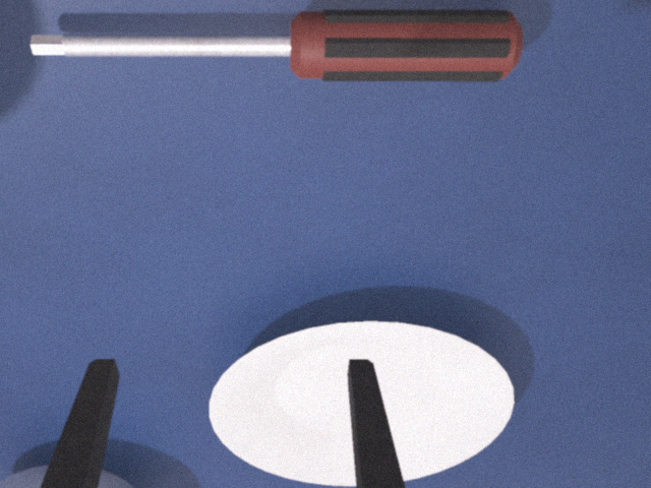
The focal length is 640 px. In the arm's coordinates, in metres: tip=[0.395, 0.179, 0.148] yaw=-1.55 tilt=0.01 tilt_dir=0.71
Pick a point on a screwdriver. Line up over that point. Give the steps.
Screwdriver: at (342, 45)
Spot straight below the gripper: (254, 70)
Gap right in the picture ≈ 0.027 m
Gap up in the picture ≈ 0.019 m
Picture right, in the arm's axes = (cos(yaw), sin(yaw)) = (cos(-1.55), sin(-1.55)) = (0.021, -1.000)
Picture up, in the arm's axes = (-sin(yaw), cos(yaw)) = (1.000, 0.021)
Move = gap right * picture right + gap up * picture up = 0.027 * (0.021, -1.000) + 0.019 * (1.000, 0.021) = (0.020, -0.027) m
Goal = tip + move = (0.395, 0.179) + (0.020, -0.027) = (0.415, 0.152) m
Distance to move = sqrt(0.020^2 + (-0.027)^2) = 0.034 m
Lined up before moving (within 0.02 m)? 0.034 >= 0.02, so no
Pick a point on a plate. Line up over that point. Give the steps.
Plate: at (309, 409)
Spot straight below the gripper: (254, 70)
Gap right in the picture ≈ 0.024 m
Gap up in the picture ≈ -0.202 m
Picture right, in the arm's axes = (cos(yaw), sin(yaw)) = (cos(-1.55), sin(-1.55)) = (0.021, -1.000)
Picture up, in the arm's axes = (-sin(yaw), cos(yaw)) = (1.000, 0.021)
Move = gap right * picture right + gap up * picture up = 0.024 * (0.021, -1.000) + (-0.202) * (1.000, 0.021) = (-0.201, -0.028) m
Goal = tip + move = (0.395, 0.179) + (-0.201, -0.028) = (0.194, 0.151) m
Distance to move = sqrt((-0.201)^2 + (-0.028)^2) = 0.203 m
Lined up before moving (within 0.02 m)? 0.203 >= 0.02, so no
